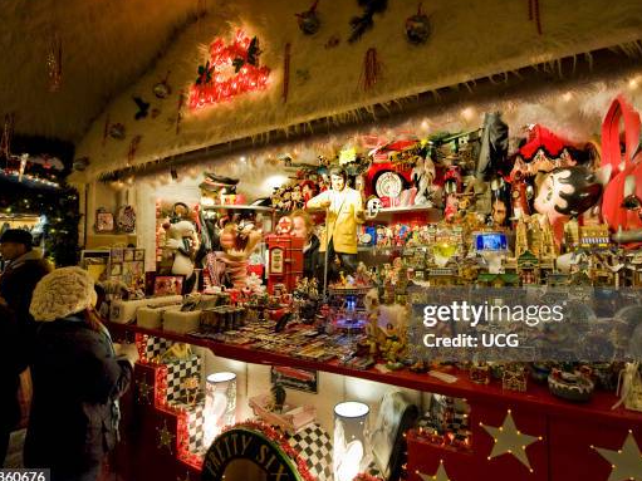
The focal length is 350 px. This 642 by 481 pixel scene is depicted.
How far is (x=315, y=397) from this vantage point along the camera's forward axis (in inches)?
74.0

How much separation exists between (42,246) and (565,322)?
187 inches

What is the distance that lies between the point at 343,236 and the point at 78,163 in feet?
9.10

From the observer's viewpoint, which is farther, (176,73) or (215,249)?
(215,249)

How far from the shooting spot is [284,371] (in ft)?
6.50

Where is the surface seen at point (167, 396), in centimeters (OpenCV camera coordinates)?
(-99, 101, 236)

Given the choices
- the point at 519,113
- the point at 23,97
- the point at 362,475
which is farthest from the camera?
the point at 23,97

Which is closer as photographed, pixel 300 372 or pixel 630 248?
pixel 630 248

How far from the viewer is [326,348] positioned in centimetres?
174

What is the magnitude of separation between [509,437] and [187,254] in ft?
9.89

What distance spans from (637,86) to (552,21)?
406 mm

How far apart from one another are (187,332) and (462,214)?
2.29 metres

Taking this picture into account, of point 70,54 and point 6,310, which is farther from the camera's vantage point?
point 70,54

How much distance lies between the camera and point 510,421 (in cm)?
115

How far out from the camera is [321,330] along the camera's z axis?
2.10 m

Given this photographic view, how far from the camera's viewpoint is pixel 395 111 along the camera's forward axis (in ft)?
6.07

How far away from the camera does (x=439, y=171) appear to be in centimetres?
340

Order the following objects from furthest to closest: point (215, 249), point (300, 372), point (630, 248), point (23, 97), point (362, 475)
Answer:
point (215, 249)
point (23, 97)
point (300, 372)
point (362, 475)
point (630, 248)

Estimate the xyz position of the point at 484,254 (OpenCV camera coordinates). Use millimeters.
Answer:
(906, 76, 1915)

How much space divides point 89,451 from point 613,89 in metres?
2.67

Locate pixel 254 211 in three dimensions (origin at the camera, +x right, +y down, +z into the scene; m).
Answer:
(-0.87, -0.38, 4.73)

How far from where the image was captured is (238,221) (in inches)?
173

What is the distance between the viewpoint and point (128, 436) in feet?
8.12
